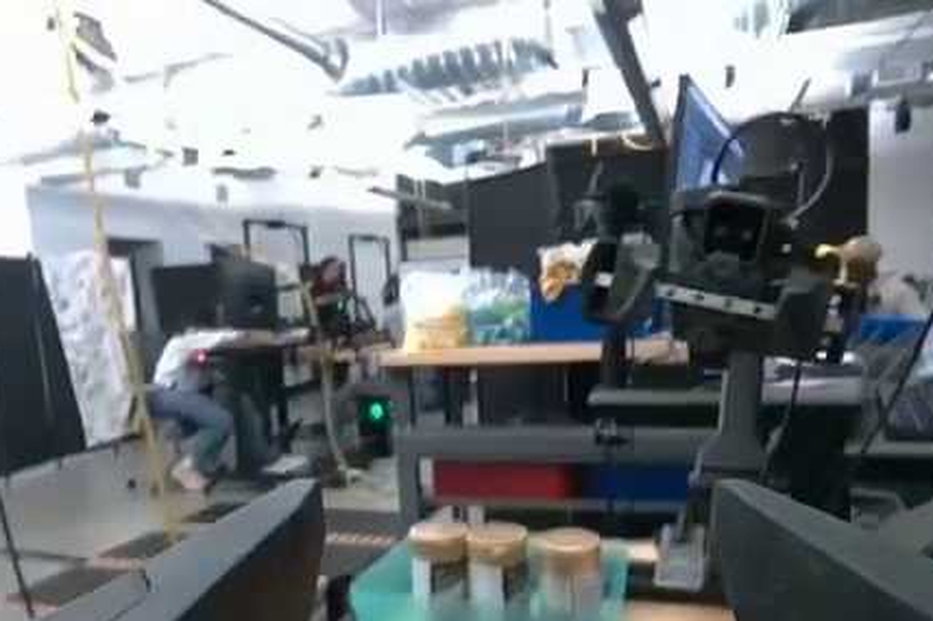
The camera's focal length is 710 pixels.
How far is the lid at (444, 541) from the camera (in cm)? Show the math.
Real size ~ 5.3 cm
Edges: (410, 541), (465, 541)
Size in pixels = 465 - 410 = 55 px
Depth = focal length * real size / size in pixels = 710 * 5.3 / 55 = 68.4 cm
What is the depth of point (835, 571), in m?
0.077
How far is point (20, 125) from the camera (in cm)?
486.2
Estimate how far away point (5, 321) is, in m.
5.161
